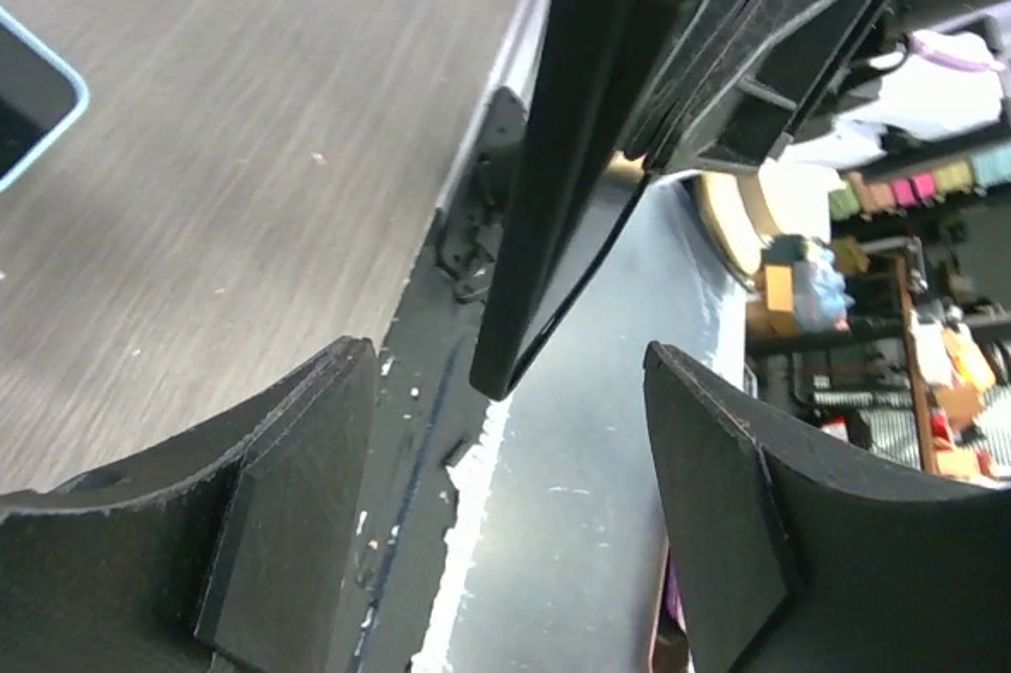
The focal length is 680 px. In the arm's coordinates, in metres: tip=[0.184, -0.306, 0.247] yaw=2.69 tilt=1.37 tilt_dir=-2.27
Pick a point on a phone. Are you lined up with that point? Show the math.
Phone: at (31, 95)
Going straight down, the gripper lands at: (85, 432)
Gap right in the image ≈ -0.055 m
Gap up in the image ≈ 0.134 m
Image right, in the arm's axes = (cos(yaw), sin(yaw)) = (cos(2.69), sin(2.69)) = (-0.900, 0.436)
Image up, in the arm's axes = (-sin(yaw), cos(yaw)) = (-0.436, -0.900)
Move = gap right · image right + gap up · image up = -0.055 · (-0.900, 0.436) + 0.134 · (-0.436, -0.900) = (-0.009, -0.145) m
Target = tip + move = (0.184, -0.306) + (-0.009, -0.145) = (0.175, -0.451) m
Length of the move = √((-0.009)² + (-0.145)²) = 0.145 m
Lined up (within 0.02 m)? 0.145 ≥ 0.02, so no
